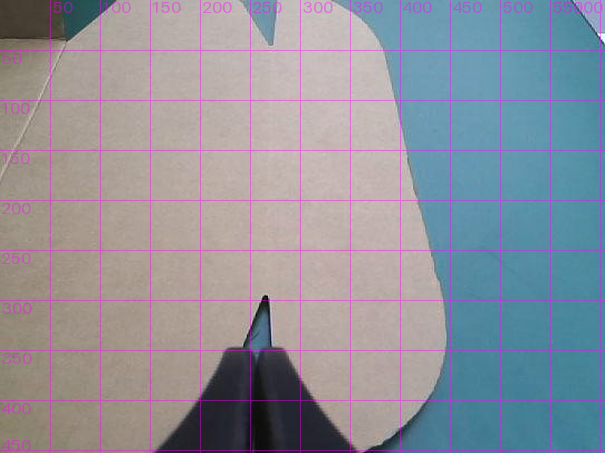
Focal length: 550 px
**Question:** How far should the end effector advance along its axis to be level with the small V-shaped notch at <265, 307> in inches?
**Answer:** 6.9 inches

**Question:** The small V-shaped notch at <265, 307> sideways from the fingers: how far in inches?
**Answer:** 0.3 inches to the right

